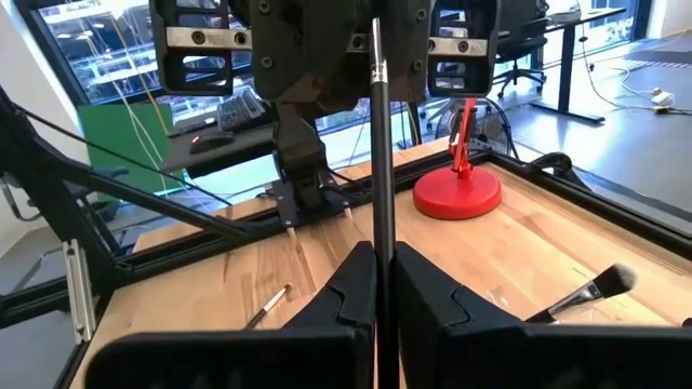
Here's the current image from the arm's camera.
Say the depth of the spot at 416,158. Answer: 75.7 cm
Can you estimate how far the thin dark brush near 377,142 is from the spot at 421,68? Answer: 8.9 cm
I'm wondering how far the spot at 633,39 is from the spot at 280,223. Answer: 512.3 cm
